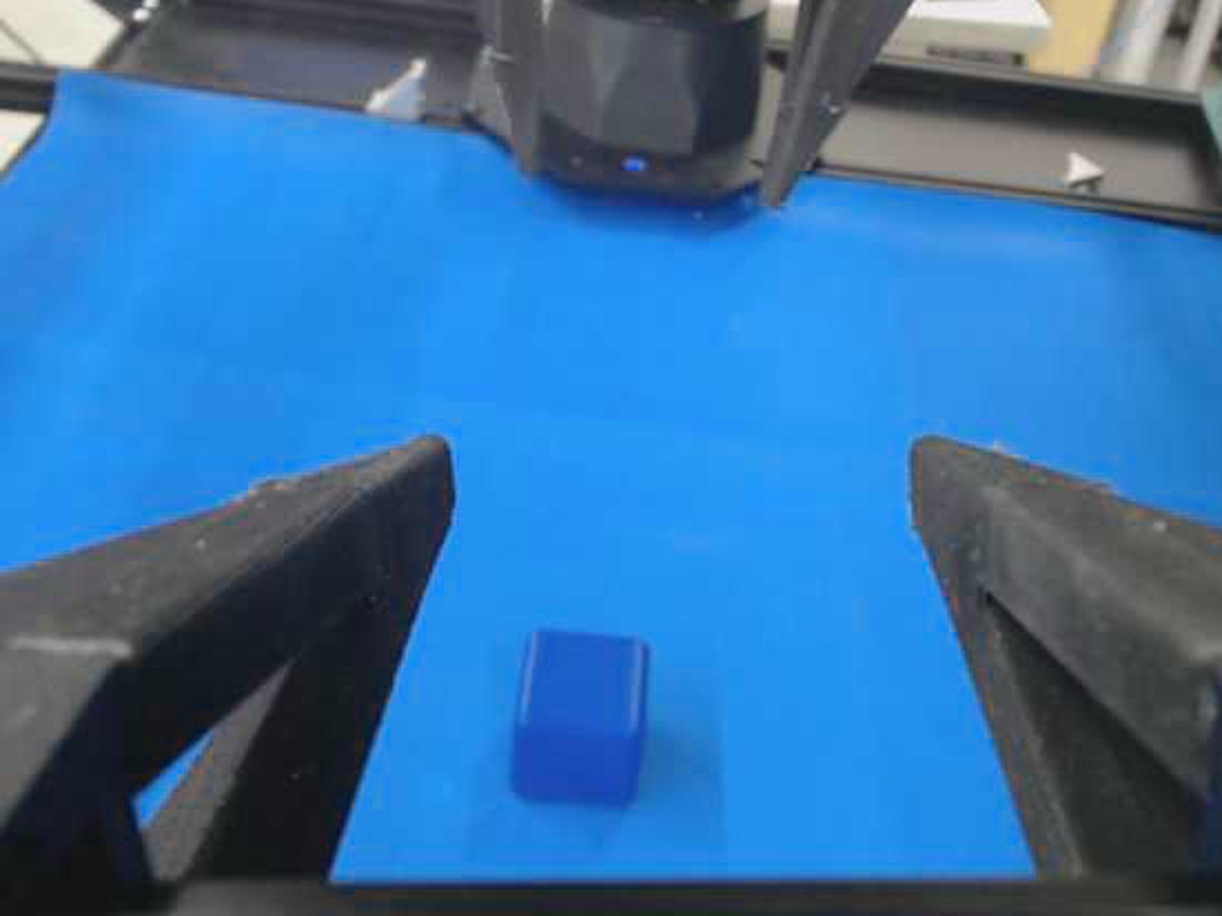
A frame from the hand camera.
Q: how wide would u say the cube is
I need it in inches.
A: 1.5
